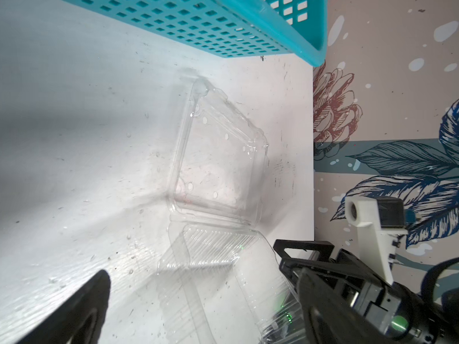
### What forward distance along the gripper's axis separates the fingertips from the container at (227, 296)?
About 10.4 cm.

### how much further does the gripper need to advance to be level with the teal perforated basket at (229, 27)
About 10.7 cm.

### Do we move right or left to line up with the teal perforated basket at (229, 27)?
Right.

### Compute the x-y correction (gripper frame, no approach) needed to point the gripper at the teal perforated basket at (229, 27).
2.0 cm right / 11.0 cm up.

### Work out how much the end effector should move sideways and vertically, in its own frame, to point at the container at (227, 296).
3.5 cm right / 18.6 cm down.

